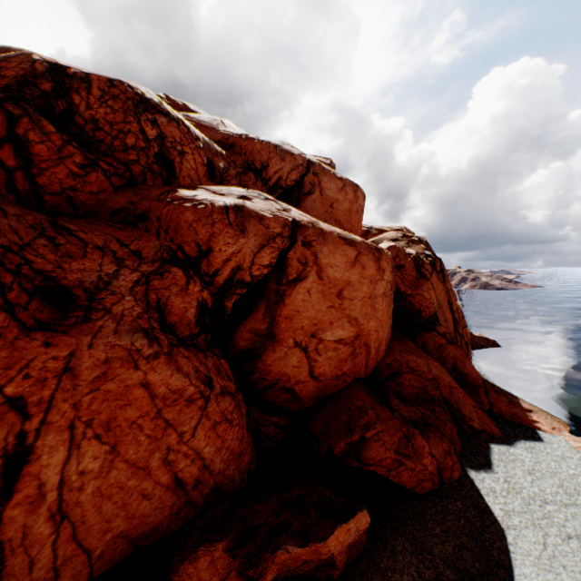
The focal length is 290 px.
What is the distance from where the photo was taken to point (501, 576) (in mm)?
9977

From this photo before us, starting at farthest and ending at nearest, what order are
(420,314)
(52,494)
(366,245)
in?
(420,314) → (366,245) → (52,494)

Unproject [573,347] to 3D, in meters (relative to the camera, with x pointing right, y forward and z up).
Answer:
(39.06, 40.12, -7.84)

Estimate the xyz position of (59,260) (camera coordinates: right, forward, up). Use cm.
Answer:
(-795, 999, 105)

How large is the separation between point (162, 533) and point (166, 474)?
1.86 metres

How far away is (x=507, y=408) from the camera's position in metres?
20.9

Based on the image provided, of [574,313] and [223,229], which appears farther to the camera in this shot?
[574,313]

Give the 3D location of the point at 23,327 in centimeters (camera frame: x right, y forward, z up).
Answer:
(-784, 852, -108)

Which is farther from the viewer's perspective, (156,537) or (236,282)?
(236,282)

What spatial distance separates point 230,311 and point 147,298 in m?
3.97

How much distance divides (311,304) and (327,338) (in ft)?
7.15

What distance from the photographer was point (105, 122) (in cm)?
1517

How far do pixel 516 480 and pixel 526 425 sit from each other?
8230 mm

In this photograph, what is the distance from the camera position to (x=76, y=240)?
10.8 meters

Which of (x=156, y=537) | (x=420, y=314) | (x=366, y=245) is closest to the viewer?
(x=156, y=537)

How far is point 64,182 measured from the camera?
13641 millimetres

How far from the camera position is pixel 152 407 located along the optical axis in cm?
1020

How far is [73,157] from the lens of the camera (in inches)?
540

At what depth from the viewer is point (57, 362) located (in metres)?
8.82

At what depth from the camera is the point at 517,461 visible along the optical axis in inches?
607

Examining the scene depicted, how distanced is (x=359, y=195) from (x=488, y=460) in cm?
2660

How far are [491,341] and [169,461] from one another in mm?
45188

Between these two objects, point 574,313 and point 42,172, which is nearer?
point 42,172
